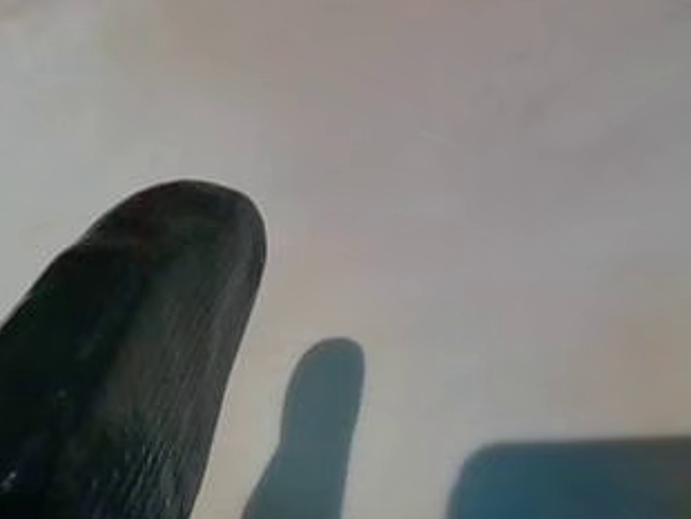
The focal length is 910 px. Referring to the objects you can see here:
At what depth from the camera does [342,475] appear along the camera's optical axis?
15.5 centimetres

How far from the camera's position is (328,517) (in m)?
0.150

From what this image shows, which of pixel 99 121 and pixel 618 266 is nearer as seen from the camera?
pixel 618 266

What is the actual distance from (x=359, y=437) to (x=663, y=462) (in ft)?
0.167

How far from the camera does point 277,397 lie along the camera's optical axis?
6.78 inches

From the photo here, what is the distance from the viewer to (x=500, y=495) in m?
0.141

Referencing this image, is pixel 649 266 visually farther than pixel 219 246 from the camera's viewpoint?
Yes

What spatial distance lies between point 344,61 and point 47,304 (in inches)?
7.29

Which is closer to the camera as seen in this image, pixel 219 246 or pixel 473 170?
pixel 219 246

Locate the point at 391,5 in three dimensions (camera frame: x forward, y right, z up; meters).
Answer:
(0.264, 0.013, 0.075)

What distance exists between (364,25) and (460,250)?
0.105 meters

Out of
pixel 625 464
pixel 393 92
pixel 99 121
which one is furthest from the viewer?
pixel 99 121

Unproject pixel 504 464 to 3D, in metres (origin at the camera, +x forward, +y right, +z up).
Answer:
(0.145, 0.025, -0.032)

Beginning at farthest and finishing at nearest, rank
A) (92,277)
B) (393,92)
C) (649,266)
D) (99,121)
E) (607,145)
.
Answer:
1. (99,121)
2. (393,92)
3. (607,145)
4. (649,266)
5. (92,277)

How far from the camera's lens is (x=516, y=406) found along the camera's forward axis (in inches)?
5.94

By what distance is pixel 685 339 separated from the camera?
0.482 ft

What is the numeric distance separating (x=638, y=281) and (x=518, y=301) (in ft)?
0.073

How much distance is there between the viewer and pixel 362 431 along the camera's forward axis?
0.160 m

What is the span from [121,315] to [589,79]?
157mm

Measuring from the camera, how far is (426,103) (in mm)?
221

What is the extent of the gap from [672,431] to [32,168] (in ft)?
0.646

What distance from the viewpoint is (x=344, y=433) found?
16.1 cm

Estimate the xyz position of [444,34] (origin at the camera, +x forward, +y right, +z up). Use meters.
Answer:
(0.242, 0.027, 0.061)
